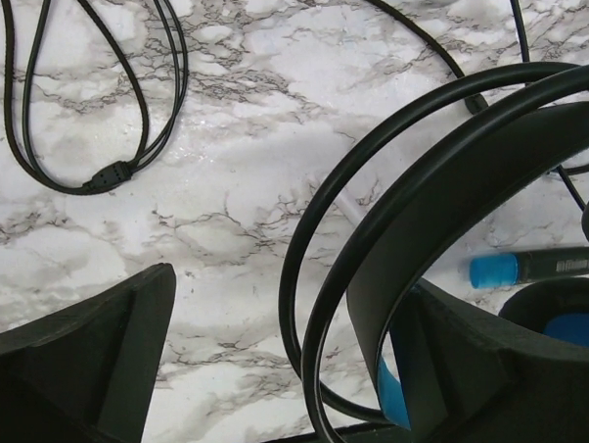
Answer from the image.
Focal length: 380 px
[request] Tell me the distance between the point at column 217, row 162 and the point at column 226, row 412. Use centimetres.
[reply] roughly 21.5 centimetres
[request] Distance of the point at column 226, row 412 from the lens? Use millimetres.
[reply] Roughly 330 millimetres.
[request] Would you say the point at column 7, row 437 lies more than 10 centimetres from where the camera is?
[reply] No
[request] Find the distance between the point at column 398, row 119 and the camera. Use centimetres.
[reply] Its depth is about 10.7 centimetres.
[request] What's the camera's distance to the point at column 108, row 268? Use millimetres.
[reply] About 293 millimetres from the camera.
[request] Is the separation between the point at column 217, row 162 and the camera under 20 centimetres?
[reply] No
